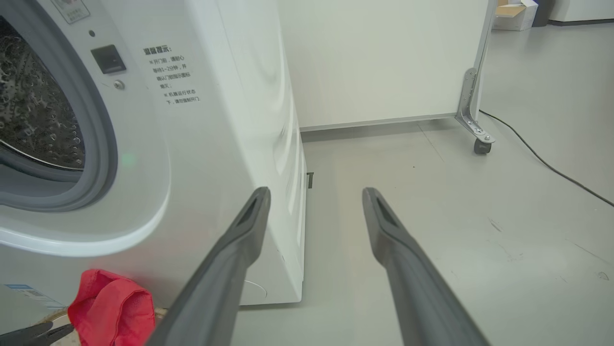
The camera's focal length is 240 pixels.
1. What distance is the white panel @ 383,63 from the camera at? Use cm.
around 76.9 centimetres
2. In the actual world, point 374,286 is how far from the caster @ 480,144? Use cm.
around 61.8 centimetres
3. Could you estimate how far the caster @ 480,144 is from the camera? Use cm.
around 75.6 centimetres
4. Tell me the distance between point 415,190 and the clothes @ 111,307. Use cm.
around 73.8 centimetres
5. Tell me the distance from the viewpoint to the clothes @ 111,307. Use cm.
around 34.9 centimetres
6. Give the depth of the washing machine @ 216,144 relative to the camera. Use cm.
around 23.3 centimetres
7. I'd like the distance from the camera to point 308,278. Use cm.
around 53.0 centimetres
